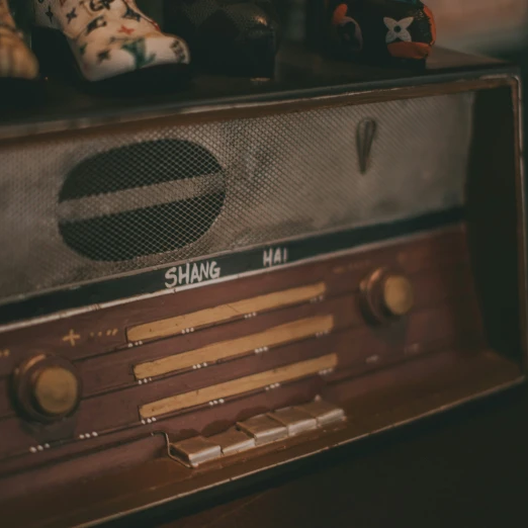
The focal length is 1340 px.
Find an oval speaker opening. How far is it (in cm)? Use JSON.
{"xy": [141, 200], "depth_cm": 60.0}
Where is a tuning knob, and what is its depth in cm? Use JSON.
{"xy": [47, 387], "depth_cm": 57.9}
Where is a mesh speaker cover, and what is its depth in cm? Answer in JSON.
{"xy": [173, 194], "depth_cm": 60.9}
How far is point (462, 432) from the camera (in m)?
0.669
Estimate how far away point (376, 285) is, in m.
0.683
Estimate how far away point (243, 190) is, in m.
0.633
